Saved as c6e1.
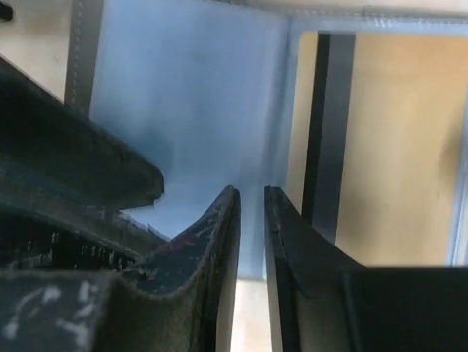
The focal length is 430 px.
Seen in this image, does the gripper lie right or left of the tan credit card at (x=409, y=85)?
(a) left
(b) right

a

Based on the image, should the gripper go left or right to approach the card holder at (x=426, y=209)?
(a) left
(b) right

b

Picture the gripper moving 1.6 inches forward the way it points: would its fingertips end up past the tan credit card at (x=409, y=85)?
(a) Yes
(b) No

a

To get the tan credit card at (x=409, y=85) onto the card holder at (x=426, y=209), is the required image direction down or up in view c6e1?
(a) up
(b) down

b

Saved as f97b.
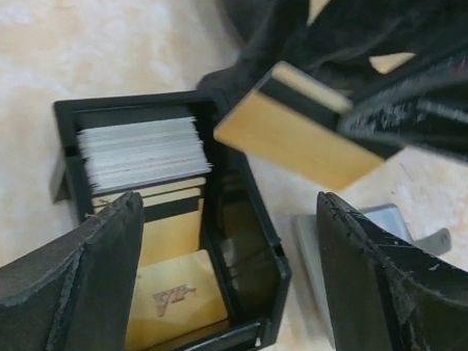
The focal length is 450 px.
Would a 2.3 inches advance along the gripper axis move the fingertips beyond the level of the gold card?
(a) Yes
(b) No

a

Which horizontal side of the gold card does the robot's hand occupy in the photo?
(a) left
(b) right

b

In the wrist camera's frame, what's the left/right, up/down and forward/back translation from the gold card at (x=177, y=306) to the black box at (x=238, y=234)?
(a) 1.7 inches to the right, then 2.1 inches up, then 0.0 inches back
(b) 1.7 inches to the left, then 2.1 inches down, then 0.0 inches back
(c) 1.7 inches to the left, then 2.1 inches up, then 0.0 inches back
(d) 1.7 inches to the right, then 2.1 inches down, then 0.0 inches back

a

